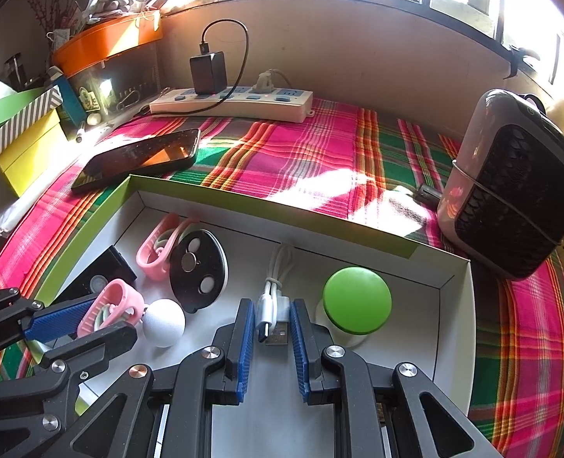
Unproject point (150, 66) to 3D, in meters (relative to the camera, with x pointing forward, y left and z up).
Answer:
(0.378, 0.279, 0.366)

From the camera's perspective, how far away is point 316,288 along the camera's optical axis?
13.4 centimetres

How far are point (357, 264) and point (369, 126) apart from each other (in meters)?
0.235

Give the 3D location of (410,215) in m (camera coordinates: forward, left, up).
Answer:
(0.178, -0.106, 0.012)

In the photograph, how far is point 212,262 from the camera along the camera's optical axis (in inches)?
4.64

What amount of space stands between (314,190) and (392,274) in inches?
3.58

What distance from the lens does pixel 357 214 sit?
17.6cm

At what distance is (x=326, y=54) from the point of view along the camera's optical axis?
0.321 metres

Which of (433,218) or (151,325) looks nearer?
(151,325)

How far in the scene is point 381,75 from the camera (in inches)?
12.30

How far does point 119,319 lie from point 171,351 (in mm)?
34

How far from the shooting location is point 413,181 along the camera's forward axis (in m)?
0.216

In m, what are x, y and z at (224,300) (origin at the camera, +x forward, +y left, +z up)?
(0.128, 0.032, -0.040)

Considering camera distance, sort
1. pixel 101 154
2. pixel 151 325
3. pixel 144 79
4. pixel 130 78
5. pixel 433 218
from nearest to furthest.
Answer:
pixel 151 325 < pixel 433 218 < pixel 101 154 < pixel 130 78 < pixel 144 79

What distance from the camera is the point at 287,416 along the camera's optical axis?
8.9 centimetres

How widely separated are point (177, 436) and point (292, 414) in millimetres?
73

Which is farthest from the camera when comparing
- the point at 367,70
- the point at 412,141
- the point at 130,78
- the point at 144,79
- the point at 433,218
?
the point at 144,79

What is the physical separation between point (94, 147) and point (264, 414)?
0.405 meters

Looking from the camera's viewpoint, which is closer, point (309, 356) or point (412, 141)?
point (309, 356)

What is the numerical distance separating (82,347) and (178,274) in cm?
6.8

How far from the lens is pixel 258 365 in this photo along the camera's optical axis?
0.106 meters

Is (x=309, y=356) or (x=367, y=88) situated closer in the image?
(x=309, y=356)

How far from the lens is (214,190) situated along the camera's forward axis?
0.138 meters
